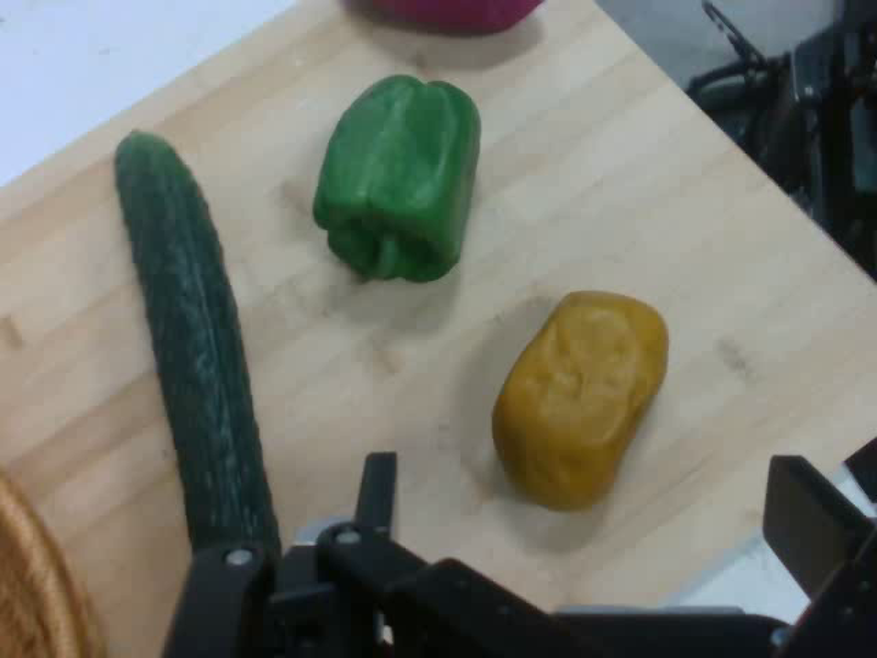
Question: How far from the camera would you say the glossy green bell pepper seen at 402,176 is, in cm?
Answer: ~35.0 cm

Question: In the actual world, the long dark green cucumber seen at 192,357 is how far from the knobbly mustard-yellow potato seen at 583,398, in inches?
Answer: ~6.7 in

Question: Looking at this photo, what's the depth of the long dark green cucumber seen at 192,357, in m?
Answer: ~0.363 m

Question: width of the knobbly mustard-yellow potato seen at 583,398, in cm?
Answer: ~5.5 cm

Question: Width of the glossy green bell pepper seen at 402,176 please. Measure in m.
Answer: ~0.070 m

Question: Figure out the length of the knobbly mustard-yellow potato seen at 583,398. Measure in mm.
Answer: ~93 mm

